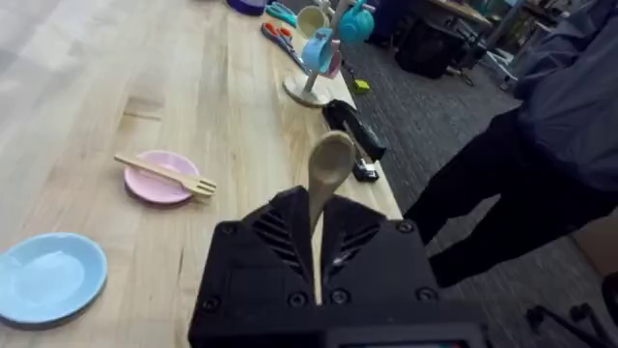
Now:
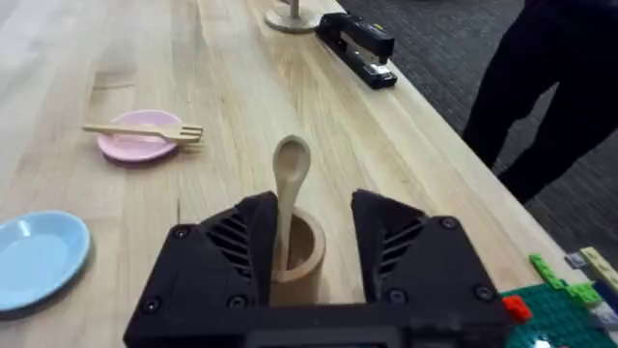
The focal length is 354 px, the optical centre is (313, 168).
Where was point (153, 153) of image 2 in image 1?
[169, 197]
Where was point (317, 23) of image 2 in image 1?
[325, 102]
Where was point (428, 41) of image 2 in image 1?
[405, 112]
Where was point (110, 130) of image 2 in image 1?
[138, 167]
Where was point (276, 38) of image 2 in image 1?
[289, 104]
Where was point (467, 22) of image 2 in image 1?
[442, 106]
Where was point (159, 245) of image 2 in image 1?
[161, 288]
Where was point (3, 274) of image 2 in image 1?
[27, 285]
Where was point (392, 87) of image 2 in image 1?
[372, 183]
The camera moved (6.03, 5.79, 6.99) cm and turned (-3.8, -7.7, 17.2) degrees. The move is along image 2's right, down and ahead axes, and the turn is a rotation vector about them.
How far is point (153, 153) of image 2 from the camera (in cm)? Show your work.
In image 1: (169, 197)
Lens distortion: small
Without the rotation = (169, 197) rotated by (3.8, 7.7, -17.2) degrees = (233, 205)
Parallax in x = 233 - 153 = 80 px
Pixels from centre = 233 - 313 = -80 px
Depth = (focal length * move right - pixels from centre * move ahead) / parallax = (354 * 6.03 - (-80) * 6.99) / 80 = (2134.62 - (-559.2)) / 80 = 2693.82 / 80 = 33.7 cm
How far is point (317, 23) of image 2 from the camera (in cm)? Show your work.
In image 1: (325, 102)
Lens distortion: small
Without the rotation = (325, 102) rotated by (3.8, 7.7, -17.2) degrees = (349, 69)
Parallax in y = 69 - 23 = 46 px
Pixels from centre = 69 - 168 = -99 px
Depth = (focal length * move down - pixels from centre * move ahead) / parallax = (354 * 5.79 - (-99) * 6.99) / 46 = (2049.66 - (-692.01)) / 46 = 2741.67 / 46 = 59.6 cm
